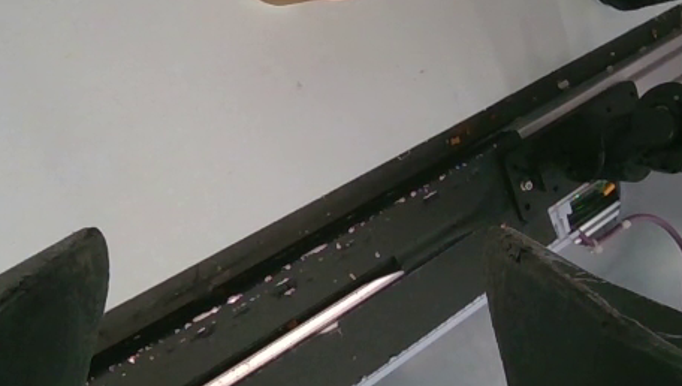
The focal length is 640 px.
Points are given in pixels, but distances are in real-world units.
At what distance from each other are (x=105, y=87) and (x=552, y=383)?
1.234ft

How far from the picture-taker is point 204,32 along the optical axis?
0.451 m

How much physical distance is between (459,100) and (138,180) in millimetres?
292

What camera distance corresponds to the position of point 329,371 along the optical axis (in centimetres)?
51.9

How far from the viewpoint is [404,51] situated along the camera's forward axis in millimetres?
543

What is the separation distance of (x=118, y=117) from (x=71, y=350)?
1.075 ft

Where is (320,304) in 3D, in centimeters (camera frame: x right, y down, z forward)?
(-1.7, 8.8, 51.3)

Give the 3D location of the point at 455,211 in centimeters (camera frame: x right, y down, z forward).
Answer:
(10.0, 1.6, 57.8)

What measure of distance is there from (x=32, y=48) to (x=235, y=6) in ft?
0.475

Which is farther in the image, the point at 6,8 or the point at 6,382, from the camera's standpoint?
the point at 6,8

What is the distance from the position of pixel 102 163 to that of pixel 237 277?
0.428ft

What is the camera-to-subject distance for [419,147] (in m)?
0.560

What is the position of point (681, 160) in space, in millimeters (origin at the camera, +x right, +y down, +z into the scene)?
(269, -26, 525)

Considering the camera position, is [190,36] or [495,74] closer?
[190,36]

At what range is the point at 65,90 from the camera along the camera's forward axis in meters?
0.405

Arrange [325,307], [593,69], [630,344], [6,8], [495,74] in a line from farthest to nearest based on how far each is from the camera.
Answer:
[593,69] > [495,74] > [325,307] > [6,8] > [630,344]

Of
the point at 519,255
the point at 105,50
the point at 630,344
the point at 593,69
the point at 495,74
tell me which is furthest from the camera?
the point at 593,69

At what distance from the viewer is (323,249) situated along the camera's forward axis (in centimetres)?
51.1

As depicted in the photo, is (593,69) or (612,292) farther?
(593,69)

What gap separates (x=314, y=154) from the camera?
1.656 feet

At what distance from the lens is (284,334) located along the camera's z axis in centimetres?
49.9

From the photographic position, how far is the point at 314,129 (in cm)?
50.3
